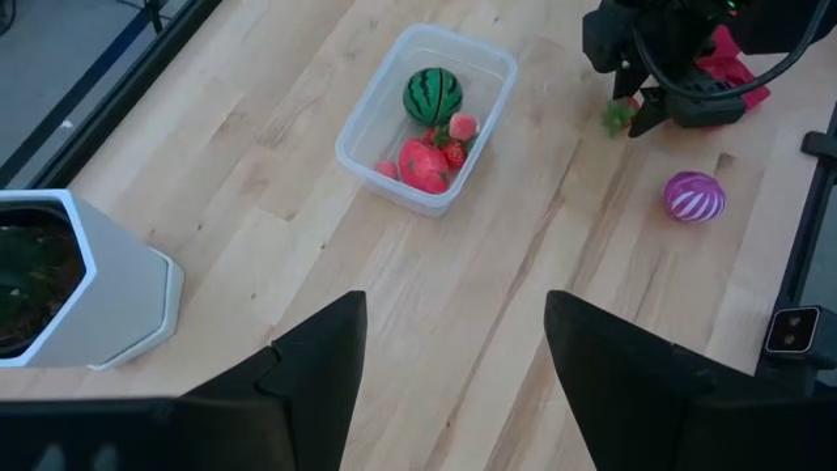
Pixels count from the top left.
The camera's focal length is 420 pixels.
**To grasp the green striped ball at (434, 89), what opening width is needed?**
6.0 cm

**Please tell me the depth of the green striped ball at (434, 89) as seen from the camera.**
42.0 cm

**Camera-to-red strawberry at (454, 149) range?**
43.0 cm

